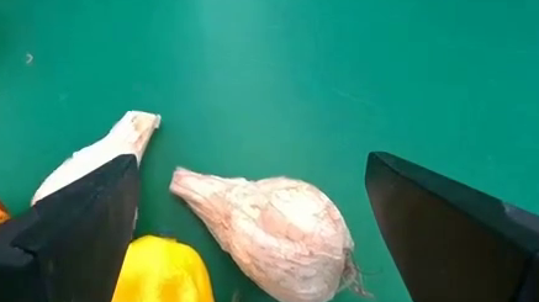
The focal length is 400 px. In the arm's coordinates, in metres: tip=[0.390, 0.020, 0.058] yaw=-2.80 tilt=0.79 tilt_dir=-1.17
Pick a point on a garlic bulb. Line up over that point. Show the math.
Garlic bulb: pixel (275, 229)
Where the gripper would land: (246, 202)
Gap right in the image ≈ 0.009 m
Gap up in the image ≈ -0.010 m
Image right, in the arm's axes = (cos(yaw), sin(yaw)) = (cos(-2.80), sin(-2.80)) = (-0.942, -0.335)
Image up, in the arm's axes = (-sin(yaw), cos(yaw)) = (0.335, -0.942)
Move = gap right * image right + gap up * image up = 0.009 * (-0.942, -0.335) + (-0.010) * (0.335, -0.942) = (-0.012, 0.006) m
Target = tip + move = (0.390, 0.020) + (-0.012, 0.006) = (0.378, 0.026) m
Length of the move = sqrt((-0.012)^2 + 0.006^2) = 0.013 m
Lined up already (within 0.02 m)? 0.013 < 0.02, so yes
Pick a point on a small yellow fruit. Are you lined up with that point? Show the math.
Small yellow fruit: pixel (159, 281)
Where the gripper would land: (246, 202)
Gap right in the image ≈ -0.028 m
Gap up in the image ≈ -0.026 m
Image right, in the arm's axes = (cos(yaw), sin(yaw)) = (cos(-2.80), sin(-2.80)) = (-0.942, -0.335)
Image up, in the arm's axes = (-sin(yaw), cos(yaw)) = (0.335, -0.942)
Move = gap right * image right + gap up * image up = -0.028 * (-0.942, -0.335) + (-0.026) * (0.335, -0.942) = (0.018, 0.034) m
Target = tip + move = (0.390, 0.020) + (0.018, 0.034) = (0.408, 0.054) m
Length of the move = sqrt(0.018^2 + 0.034^2) = 0.038 m
Lined up (within 0.02 m)? 0.038 >= 0.02, so no
